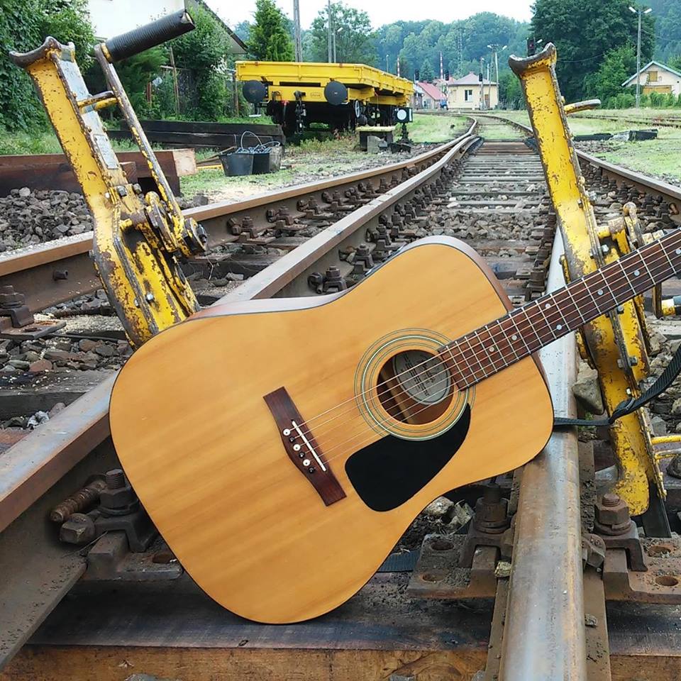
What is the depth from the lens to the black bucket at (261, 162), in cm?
1221.1
